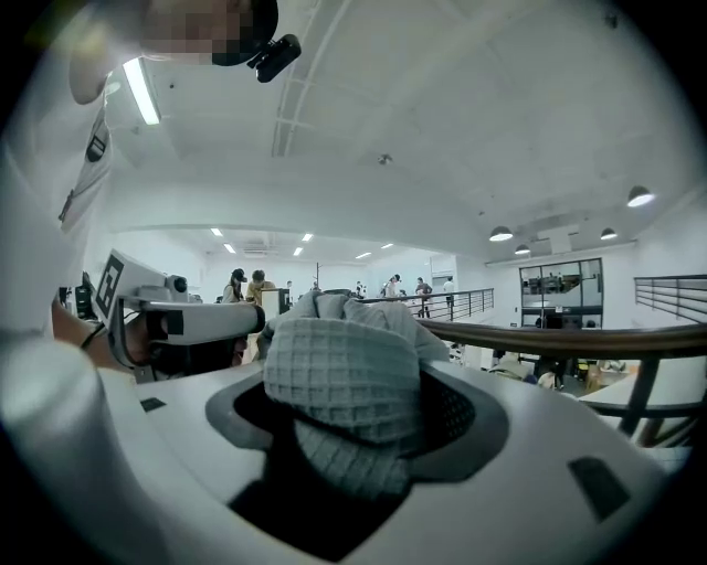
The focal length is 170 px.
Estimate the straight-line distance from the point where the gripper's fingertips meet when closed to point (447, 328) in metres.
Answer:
0.66

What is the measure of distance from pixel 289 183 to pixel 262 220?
73.9 centimetres

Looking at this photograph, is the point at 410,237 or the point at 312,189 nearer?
the point at 312,189

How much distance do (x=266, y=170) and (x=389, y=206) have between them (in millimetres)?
2292

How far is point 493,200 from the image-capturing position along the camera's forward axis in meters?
3.06

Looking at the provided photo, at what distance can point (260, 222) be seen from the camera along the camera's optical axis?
7.026 ft

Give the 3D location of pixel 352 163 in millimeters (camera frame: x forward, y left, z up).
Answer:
(2645, 27, 2044)

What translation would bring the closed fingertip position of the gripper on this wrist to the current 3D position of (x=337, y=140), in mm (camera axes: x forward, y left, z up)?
(2033, 257, 2178)

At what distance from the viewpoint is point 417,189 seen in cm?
325.0

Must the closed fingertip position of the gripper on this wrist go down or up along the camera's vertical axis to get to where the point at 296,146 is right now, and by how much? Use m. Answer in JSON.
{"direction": "up", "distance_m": 2.136}

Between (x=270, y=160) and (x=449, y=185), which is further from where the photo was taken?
(x=449, y=185)

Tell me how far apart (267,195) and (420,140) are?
252.8 cm

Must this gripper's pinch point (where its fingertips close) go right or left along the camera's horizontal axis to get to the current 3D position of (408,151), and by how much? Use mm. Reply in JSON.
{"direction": "right", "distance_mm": 910}

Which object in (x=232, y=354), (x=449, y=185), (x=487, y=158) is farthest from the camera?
(x=449, y=185)

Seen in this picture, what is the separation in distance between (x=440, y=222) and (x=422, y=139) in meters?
2.17

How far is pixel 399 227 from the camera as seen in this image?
3307mm

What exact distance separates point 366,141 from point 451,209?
282.1 centimetres

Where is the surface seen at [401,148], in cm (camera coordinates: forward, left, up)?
(226.3, -77.5, 211.8)

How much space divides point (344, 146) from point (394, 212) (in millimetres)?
1574

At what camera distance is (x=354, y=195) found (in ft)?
9.14

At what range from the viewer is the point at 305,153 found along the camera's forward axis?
2316 millimetres

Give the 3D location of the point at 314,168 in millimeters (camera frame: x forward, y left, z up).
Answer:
(2423, 669, 1811)

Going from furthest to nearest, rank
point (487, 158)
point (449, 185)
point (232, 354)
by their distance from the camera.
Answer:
1. point (449, 185)
2. point (487, 158)
3. point (232, 354)

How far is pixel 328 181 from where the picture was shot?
2.56m

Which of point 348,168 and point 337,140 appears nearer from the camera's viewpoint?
point 337,140

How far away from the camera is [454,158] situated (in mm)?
2270

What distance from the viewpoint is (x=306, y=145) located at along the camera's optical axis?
2.17m
